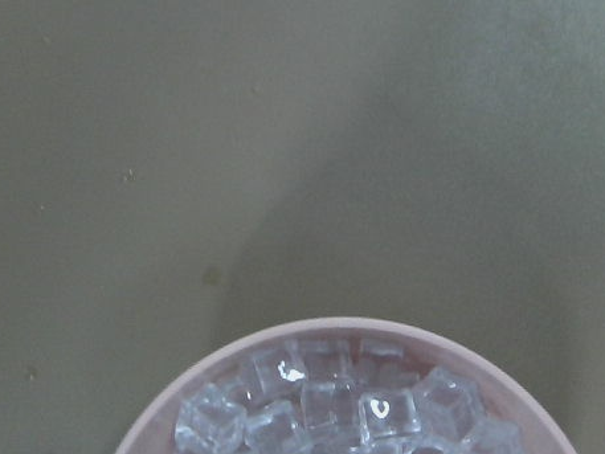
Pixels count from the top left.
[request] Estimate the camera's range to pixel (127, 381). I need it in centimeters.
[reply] Approx. 33.5 cm
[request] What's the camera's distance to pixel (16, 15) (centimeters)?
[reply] Approx. 34.2 cm
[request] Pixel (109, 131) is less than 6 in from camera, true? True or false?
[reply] False
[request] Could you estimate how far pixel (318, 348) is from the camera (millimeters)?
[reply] Approx. 281 mm
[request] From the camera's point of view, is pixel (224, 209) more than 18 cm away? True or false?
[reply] True
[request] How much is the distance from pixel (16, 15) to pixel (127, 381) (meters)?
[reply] Approx. 0.214 m
